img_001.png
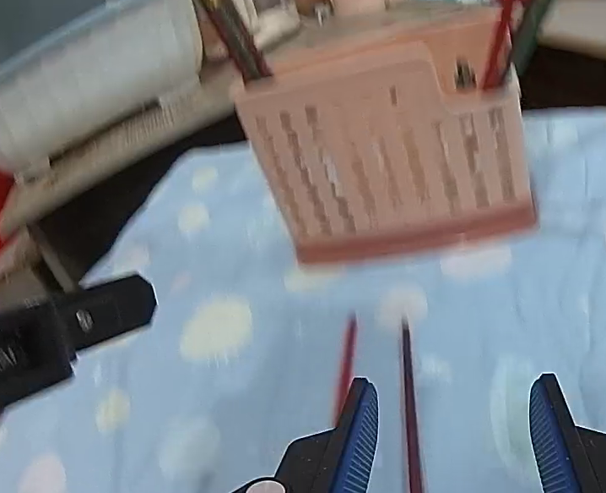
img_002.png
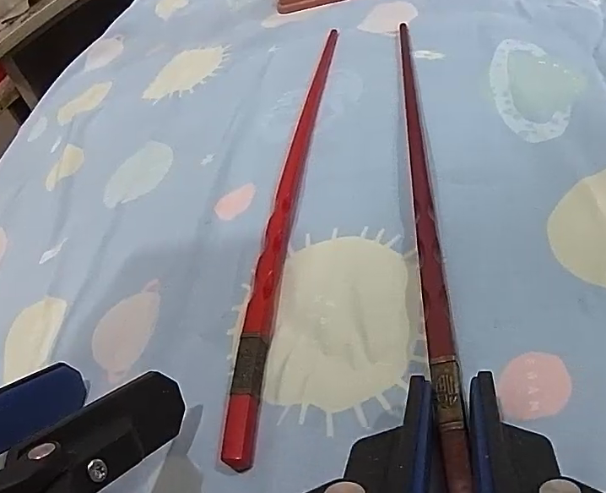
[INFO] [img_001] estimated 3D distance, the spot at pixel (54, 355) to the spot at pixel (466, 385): 21.8 cm.
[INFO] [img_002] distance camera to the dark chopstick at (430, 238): 15.8 cm.
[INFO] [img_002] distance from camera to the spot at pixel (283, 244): 18.3 cm.
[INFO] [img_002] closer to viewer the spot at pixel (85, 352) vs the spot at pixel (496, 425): The spot at pixel (496, 425).
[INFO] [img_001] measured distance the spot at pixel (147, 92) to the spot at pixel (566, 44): 61.6 cm.
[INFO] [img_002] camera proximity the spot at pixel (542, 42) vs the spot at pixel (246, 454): The spot at pixel (246, 454).
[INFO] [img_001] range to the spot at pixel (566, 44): 61.6 cm.
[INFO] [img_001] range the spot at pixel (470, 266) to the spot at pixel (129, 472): 26.6 cm.
